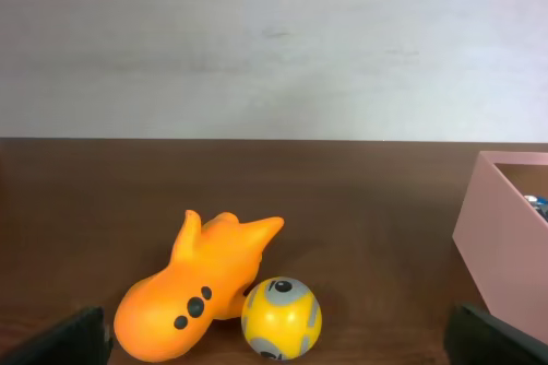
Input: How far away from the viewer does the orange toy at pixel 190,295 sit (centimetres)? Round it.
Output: 25cm
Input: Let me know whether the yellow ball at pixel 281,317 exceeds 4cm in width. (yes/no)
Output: Yes
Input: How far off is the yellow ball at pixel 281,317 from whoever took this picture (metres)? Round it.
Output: 0.23m
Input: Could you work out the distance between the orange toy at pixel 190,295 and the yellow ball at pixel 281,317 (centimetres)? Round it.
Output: 7cm
